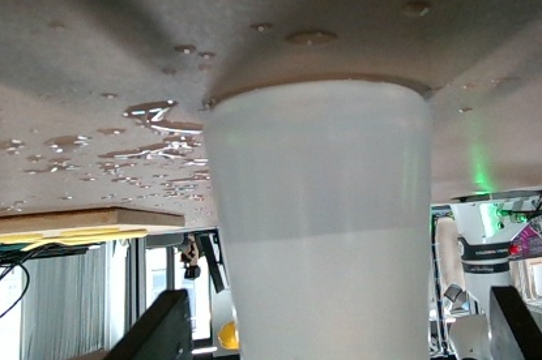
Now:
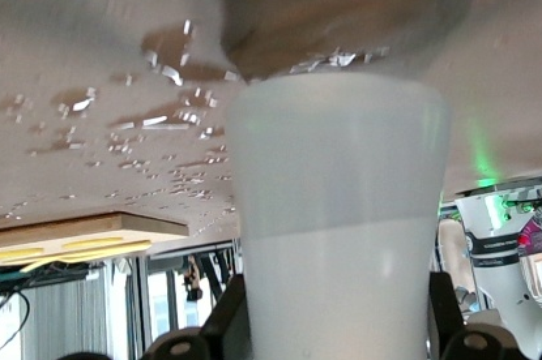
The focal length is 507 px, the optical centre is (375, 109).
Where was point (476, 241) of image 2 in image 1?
[467, 247]
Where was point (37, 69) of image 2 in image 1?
[32, 126]
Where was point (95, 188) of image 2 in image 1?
[92, 193]
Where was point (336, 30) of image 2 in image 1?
hidden
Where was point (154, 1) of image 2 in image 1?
[134, 90]
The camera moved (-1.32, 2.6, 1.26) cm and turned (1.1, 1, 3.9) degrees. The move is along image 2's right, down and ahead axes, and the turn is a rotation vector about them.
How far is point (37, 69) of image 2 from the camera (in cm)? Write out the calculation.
Same point in image 1: (32, 126)
Lens distortion: small
Corrected for the turn = (32, 126) rotated by (-1.1, -1, -3.9) degrees = (21, 160)
Disparity in y = 160 - 69 = 91 px
Pixels from centre = 160 - 109 = 51 px
Depth = (focal length · move down - pixels from centre · move ahead) / disparity = (507 · 2.6 - 51 · 1.26) / 91 = (1318.2 - 64.26) / 91 = 1253.94 / 91 = 13.8 cm
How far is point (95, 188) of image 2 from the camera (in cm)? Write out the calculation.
Same point in image 1: (92, 193)
Lens distortion: small
Corrected for the turn = (92, 193) rotated by (-1.1, -1, -3.9) degrees = (86, 224)
Disparity in y = 224 - 188 = 36 px
Pixels from centre = 224 - 109 = 115 px
Depth = (focal length · move down - pixels from centre · move ahead) / disparity = (507 · 2.6 - 115 · 1.26) / 36 = (1318.2 - 144.9) / 36 = 1173.3 / 36 = 32.6 cm
